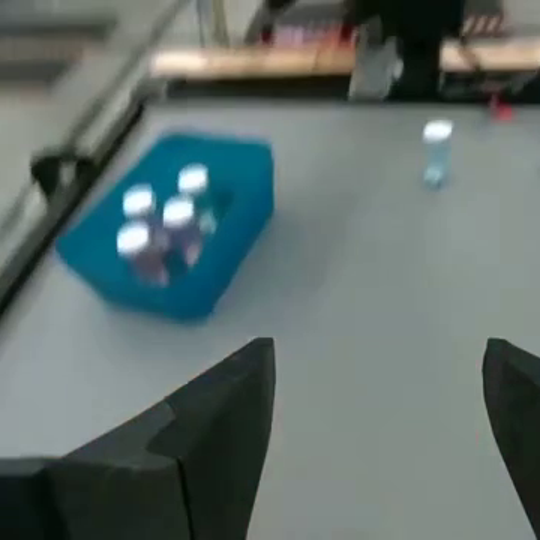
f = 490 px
[request] In the photo, is the teal bin at <236, 158> further right or further left than the white round cap at <132, 233>?
[reply] Right.
[request] Is the measured width of the teal bin at <236, 158> below 400 millimeters? (yes/no)
[reply] Yes.
